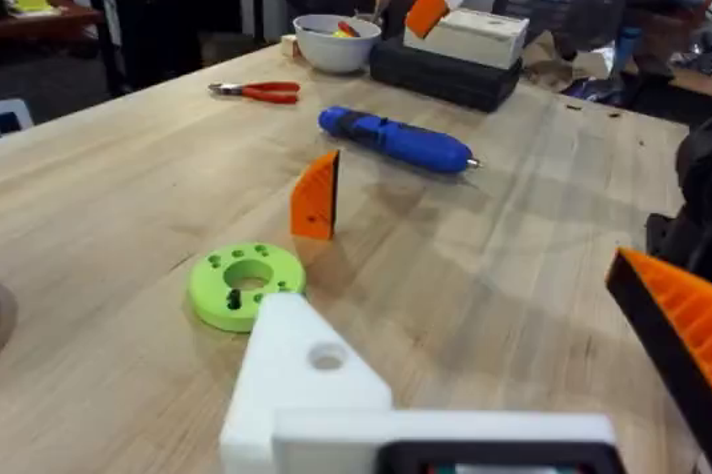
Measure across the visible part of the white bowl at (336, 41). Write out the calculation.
True span ~ 12.9 cm
Edge pixels: (297, 44), (373, 44)
Span in the image = 373 - 297 = 76 px
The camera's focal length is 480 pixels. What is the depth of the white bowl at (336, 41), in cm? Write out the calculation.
Distance = focal length * true span / span in the image = 480 * 12.9 / 76 = 81.5 cm
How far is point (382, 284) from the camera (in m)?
0.42
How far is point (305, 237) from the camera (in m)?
0.47
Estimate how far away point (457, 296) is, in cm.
42.3
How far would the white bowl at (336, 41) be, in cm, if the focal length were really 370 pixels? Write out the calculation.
Distance = focal length * true span / span in the image = 370 * 12.9 / 76 = 62.8 cm
